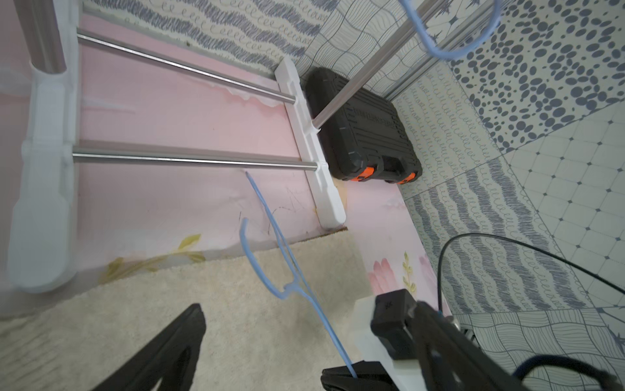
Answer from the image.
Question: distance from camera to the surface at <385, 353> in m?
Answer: 0.142 meters

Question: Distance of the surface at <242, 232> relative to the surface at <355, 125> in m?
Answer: 0.360 meters

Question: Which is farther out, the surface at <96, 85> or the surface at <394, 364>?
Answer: The surface at <96, 85>

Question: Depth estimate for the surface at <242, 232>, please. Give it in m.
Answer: 0.320 meters

